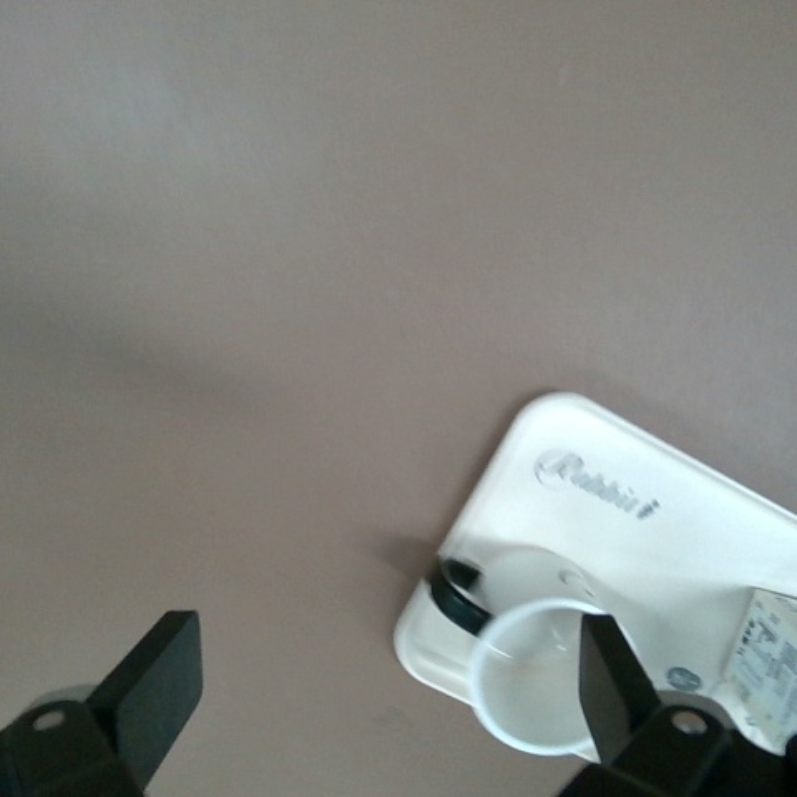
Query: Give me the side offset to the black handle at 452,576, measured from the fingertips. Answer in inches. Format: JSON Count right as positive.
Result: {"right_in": 0.9}
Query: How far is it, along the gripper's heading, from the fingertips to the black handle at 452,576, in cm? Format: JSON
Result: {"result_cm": 23.1}
